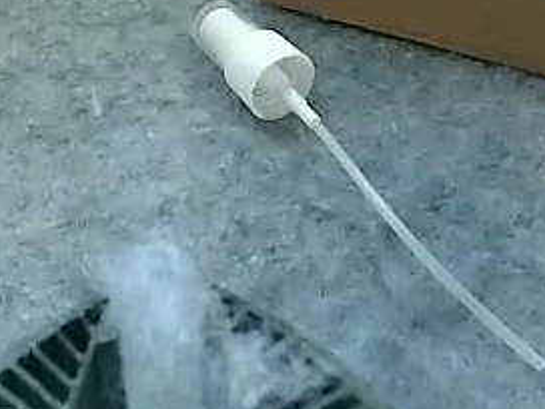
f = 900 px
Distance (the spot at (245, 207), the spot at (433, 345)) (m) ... 0.064
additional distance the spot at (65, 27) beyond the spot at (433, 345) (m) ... 0.083
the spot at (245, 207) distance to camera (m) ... 0.258
